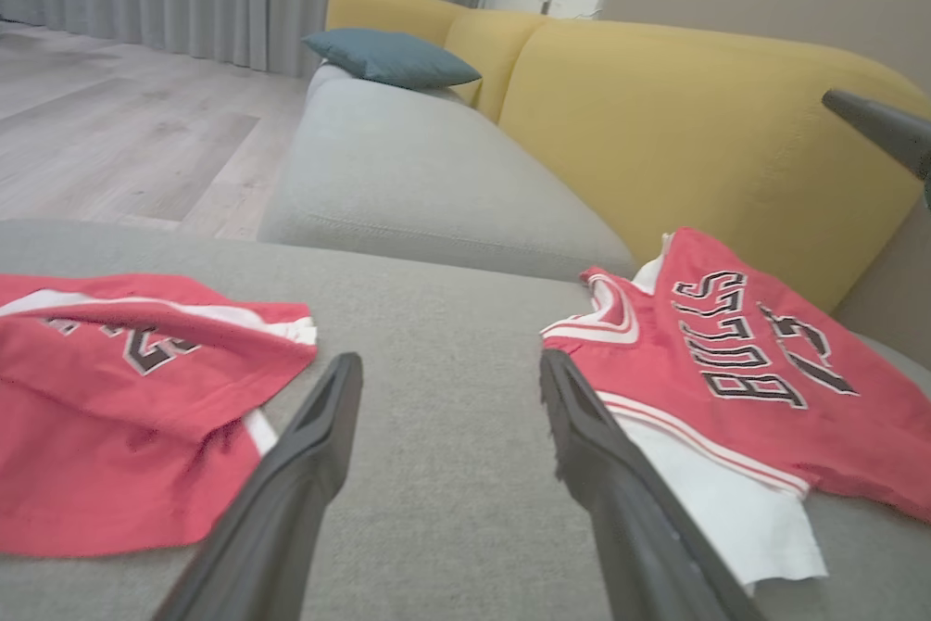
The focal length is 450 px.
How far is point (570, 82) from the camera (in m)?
1.08
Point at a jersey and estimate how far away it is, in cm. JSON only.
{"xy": [63, 432], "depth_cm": 17.5}
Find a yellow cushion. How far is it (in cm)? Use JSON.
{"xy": [673, 117], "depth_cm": 72.7}
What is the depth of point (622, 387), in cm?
28.9
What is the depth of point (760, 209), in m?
0.60
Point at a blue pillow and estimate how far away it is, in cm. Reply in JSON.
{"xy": [393, 58], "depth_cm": 146.6}
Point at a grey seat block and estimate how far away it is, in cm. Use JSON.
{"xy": [408, 182], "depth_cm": 64.5}
